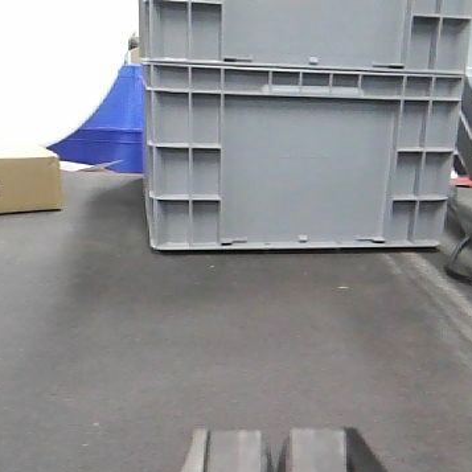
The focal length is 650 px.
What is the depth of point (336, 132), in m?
0.818
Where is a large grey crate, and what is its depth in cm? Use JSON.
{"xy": [266, 157], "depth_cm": 81.4}
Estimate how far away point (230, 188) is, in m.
0.819
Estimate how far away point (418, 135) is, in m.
0.833
